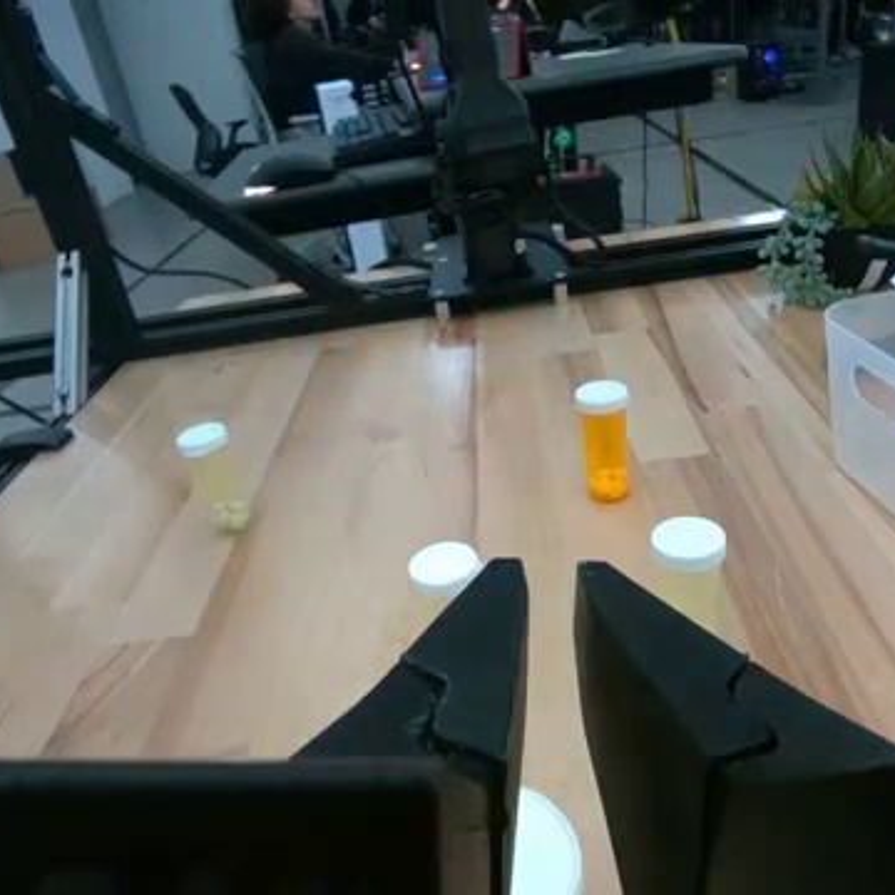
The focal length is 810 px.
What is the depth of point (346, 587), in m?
0.398
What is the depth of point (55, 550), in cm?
46.9
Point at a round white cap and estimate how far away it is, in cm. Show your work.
Pixel: (689, 535)
Edges: (652, 544), (724, 544)
Span in the image = 724 - 652 = 72 px
Actual span ≈ 2.5 cm
Depth = focal length · actual span / span in the image = 810 · 2.5 / 72 = 28.1 cm
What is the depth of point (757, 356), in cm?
56.2
